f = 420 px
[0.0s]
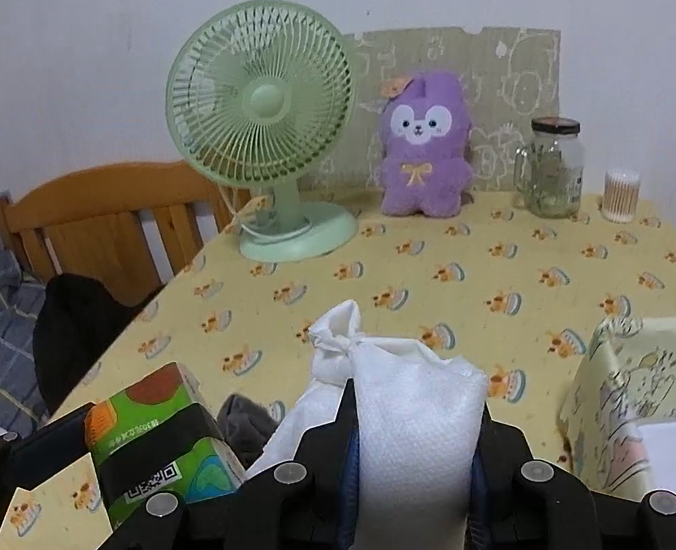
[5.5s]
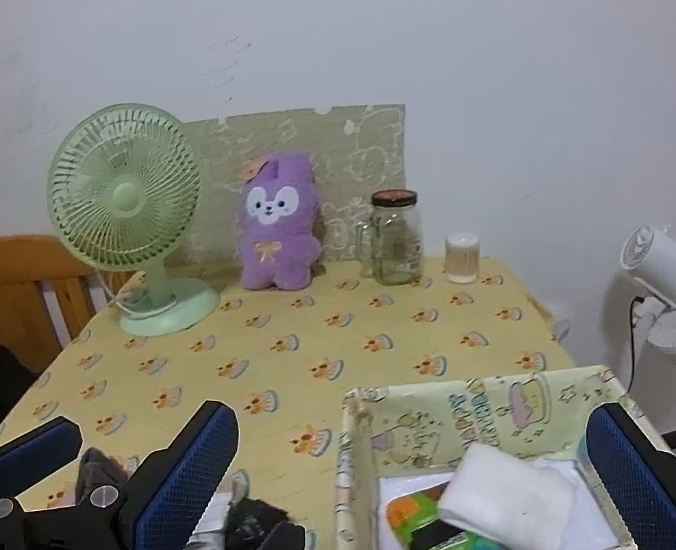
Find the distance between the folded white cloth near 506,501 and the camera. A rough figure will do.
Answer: 0.22 m
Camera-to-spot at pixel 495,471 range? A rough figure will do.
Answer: 0.25 m
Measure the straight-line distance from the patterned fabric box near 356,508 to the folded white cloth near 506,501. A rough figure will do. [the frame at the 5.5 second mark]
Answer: 0.10 m
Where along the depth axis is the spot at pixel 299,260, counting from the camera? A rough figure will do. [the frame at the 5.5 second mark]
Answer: 0.67 m
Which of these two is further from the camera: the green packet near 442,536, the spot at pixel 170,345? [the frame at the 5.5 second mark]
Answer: the spot at pixel 170,345
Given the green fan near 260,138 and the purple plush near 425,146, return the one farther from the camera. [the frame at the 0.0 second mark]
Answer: the purple plush
